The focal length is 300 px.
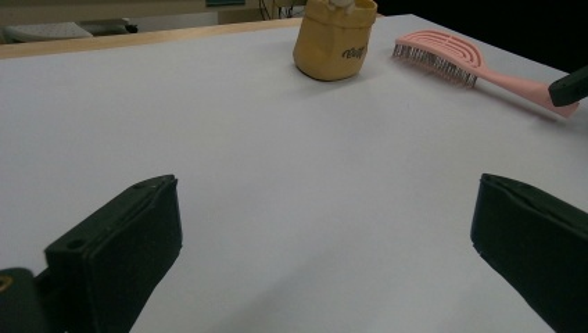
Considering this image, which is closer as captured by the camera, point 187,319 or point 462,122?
point 187,319

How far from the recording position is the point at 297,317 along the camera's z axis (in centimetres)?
14.4

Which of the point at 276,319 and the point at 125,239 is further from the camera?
the point at 276,319

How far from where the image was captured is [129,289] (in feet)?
0.21

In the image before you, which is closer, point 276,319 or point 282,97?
point 276,319

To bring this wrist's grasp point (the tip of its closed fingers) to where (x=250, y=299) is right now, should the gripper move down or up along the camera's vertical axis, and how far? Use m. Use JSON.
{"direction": "down", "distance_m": 0.057}

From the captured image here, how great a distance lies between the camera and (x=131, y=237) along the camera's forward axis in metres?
0.07

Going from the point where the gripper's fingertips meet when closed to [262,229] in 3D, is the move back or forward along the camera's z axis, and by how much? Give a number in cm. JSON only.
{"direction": "forward", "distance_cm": 6.6}

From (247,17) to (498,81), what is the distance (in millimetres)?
1642

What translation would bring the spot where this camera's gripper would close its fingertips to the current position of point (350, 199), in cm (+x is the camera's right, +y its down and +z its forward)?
(2.9, 1.5, 9.4)

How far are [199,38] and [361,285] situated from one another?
0.37 metres

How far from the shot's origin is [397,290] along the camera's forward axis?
6.33 inches

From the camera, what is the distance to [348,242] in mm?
180

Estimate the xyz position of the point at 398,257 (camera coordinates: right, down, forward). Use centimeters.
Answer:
(6.1, 5.3, 17.7)

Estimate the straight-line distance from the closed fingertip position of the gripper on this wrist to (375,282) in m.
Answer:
0.08

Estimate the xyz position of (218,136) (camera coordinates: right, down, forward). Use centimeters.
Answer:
(-6.1, -2.4, 24.1)

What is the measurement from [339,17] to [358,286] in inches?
9.84

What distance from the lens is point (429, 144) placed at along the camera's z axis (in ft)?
0.89

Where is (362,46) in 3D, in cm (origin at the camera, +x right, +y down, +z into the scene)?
(7.5, -13.2, 32.9)

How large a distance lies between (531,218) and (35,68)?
383mm

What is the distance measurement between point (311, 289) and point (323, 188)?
76 millimetres

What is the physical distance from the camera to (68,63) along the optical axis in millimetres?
300

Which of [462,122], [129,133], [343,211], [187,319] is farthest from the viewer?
[462,122]

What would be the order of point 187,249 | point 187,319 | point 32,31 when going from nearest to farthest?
point 187,319, point 187,249, point 32,31

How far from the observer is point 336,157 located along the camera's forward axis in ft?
0.79

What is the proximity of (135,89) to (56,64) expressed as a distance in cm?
9.3

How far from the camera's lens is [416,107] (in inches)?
12.77
